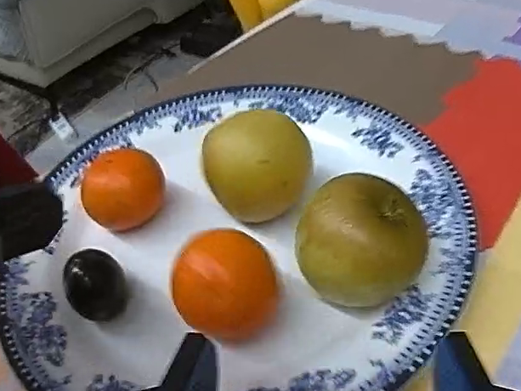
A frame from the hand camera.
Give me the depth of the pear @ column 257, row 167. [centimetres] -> Roughly 20.8 centimetres from the viewpoint.
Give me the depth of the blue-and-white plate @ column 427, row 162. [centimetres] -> Roughly 24.4 centimetres from the viewpoint.
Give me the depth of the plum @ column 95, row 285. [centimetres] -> Roughly 18.9 centimetres from the viewpoint.
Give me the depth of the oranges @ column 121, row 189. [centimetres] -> Roughly 21.8 centimetres from the viewpoint.
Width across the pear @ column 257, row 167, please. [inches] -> Maybe 1.8 inches.
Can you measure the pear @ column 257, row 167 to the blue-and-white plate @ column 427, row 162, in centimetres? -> It's about 8.4 centimetres.
